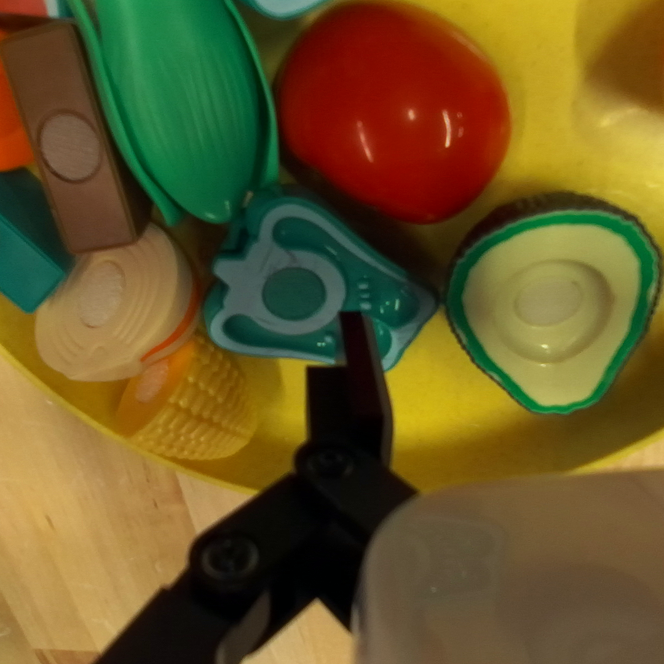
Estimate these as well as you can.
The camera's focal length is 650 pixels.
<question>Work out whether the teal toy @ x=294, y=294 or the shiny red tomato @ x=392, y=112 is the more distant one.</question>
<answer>Farther: the teal toy</answer>
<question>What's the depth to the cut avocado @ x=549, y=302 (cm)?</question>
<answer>16.1 cm, roughly.</answer>
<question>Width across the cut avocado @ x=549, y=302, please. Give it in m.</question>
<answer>I'd estimate 0.052 m.</answer>
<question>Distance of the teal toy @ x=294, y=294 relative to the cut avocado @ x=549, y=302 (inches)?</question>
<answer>It's about 2.5 in.</answer>
